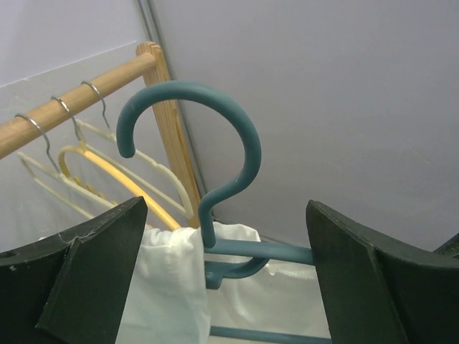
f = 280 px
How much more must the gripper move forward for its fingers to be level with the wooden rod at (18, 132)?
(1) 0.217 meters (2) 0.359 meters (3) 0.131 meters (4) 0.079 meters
3

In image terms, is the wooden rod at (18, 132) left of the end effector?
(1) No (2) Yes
2

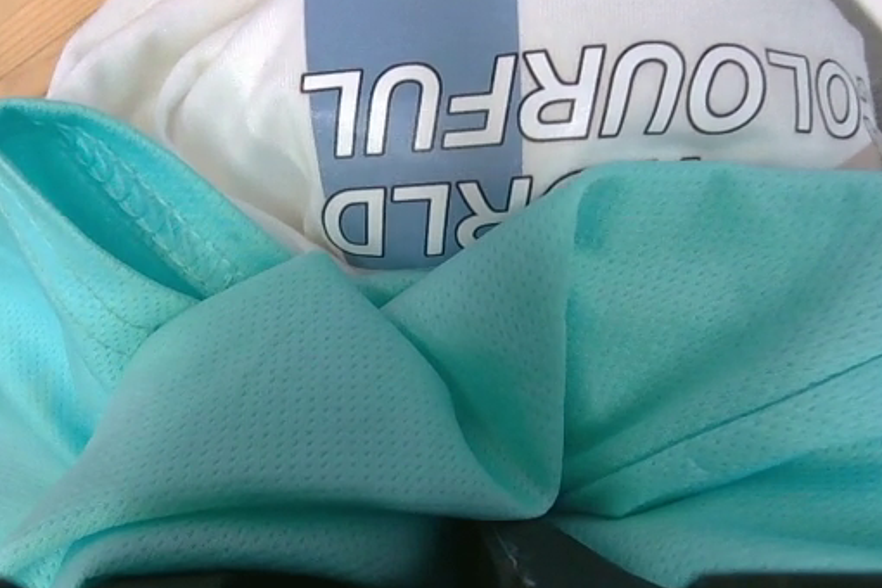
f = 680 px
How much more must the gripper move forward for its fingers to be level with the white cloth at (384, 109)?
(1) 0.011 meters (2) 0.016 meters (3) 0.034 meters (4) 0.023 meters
3

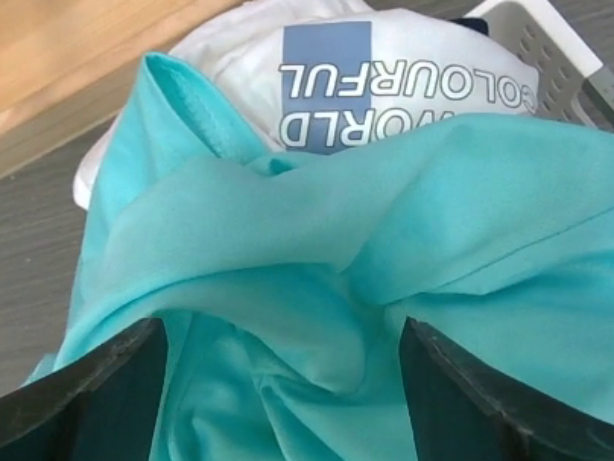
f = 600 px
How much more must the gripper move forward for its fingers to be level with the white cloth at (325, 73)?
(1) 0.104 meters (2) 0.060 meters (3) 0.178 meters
1

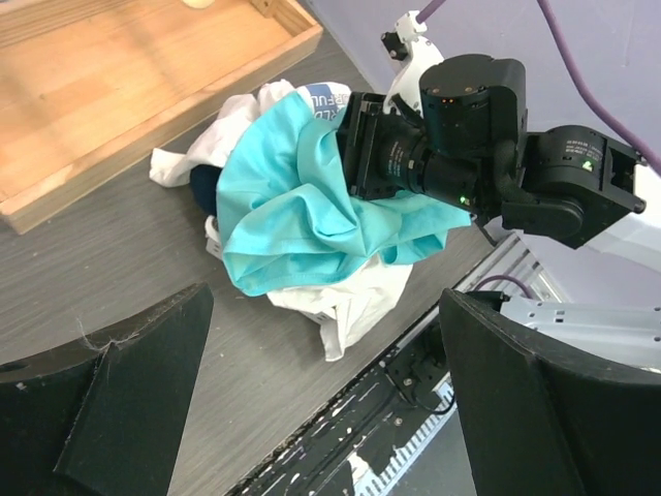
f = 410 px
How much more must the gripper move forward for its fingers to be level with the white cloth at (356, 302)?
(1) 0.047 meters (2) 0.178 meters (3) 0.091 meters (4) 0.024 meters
2

